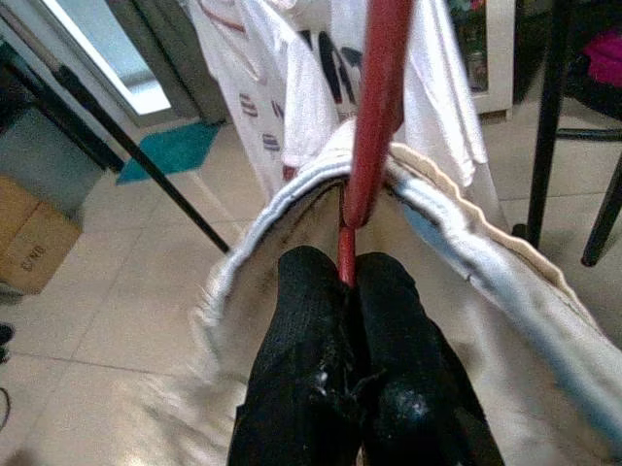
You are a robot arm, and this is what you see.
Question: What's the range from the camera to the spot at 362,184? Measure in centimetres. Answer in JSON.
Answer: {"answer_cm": 8.5}

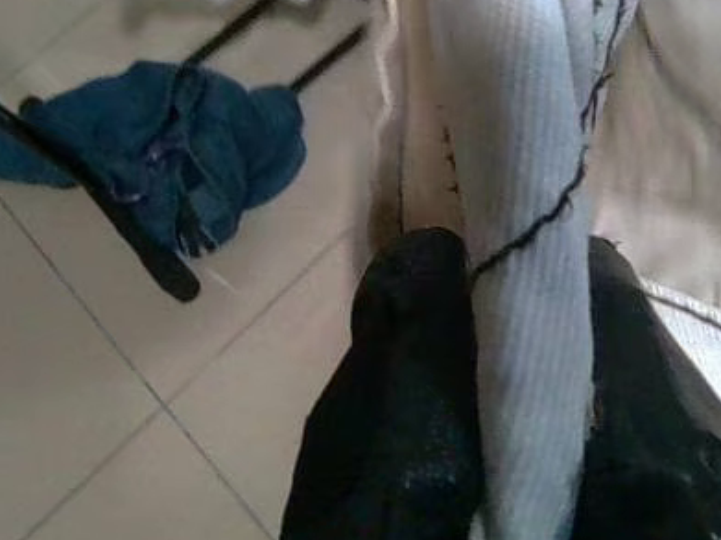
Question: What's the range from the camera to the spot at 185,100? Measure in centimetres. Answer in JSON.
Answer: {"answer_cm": 97.6}

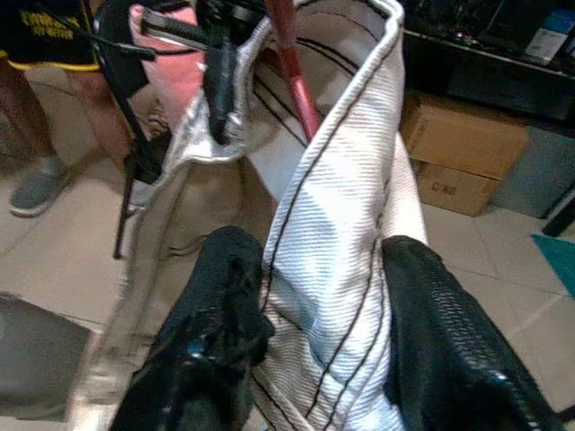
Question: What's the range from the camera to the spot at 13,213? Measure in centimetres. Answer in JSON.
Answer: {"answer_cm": 104.9}

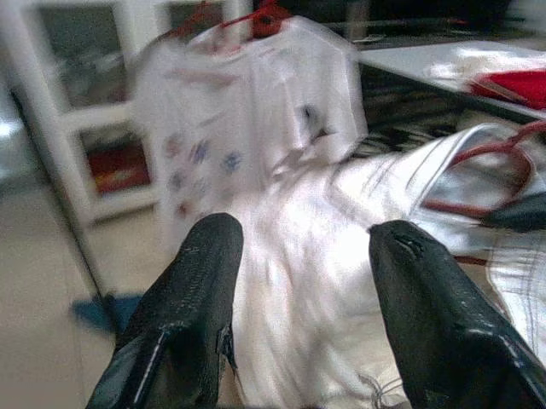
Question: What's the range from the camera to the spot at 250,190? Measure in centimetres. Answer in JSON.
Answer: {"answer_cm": 81.4}

